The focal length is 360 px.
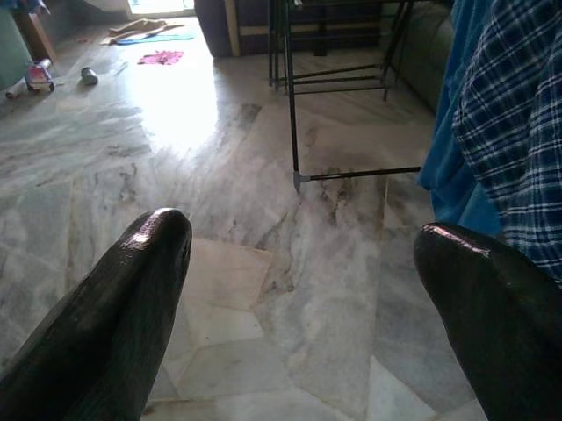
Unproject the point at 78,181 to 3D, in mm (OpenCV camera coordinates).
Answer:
(-753, -102, 1299)

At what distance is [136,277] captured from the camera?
6.7 centimetres

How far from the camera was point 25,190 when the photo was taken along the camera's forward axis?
1.274 metres

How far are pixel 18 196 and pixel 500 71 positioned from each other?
4.822 feet

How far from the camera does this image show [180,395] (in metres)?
0.765

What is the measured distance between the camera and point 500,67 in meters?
0.285

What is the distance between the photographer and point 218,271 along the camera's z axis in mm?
988

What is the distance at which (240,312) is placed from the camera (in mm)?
895

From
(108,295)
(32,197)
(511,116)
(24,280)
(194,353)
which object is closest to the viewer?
(108,295)

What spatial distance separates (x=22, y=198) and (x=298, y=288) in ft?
3.371

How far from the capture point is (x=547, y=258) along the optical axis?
257 mm

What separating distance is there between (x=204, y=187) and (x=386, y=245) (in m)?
0.645

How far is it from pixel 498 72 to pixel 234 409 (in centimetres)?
74.8

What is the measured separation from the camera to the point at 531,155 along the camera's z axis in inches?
10.58

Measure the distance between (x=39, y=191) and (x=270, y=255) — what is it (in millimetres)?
890

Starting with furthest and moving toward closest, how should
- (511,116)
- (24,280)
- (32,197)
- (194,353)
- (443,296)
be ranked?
(32,197) > (24,280) > (194,353) > (511,116) > (443,296)

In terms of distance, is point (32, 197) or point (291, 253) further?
point (32, 197)

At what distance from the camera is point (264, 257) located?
1.019 metres

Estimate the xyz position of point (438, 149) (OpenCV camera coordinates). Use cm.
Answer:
(34.4, -13.6, 80.0)

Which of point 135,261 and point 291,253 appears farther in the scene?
point 291,253

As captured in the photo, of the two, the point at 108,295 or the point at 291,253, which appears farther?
the point at 291,253

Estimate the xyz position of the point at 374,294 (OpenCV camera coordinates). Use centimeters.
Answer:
(23.1, 21.8, 92.3)

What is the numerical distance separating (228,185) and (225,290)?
0.439 meters
